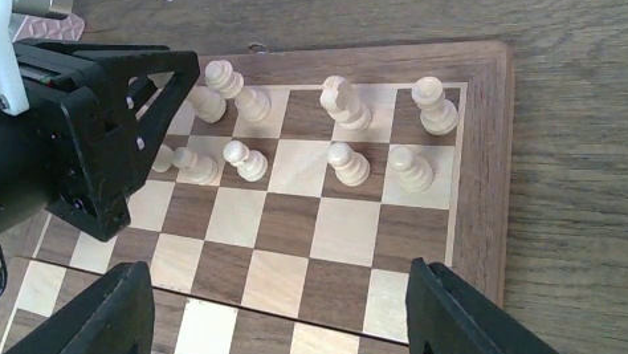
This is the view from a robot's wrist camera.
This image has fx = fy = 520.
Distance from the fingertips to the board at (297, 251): 0.16 m.
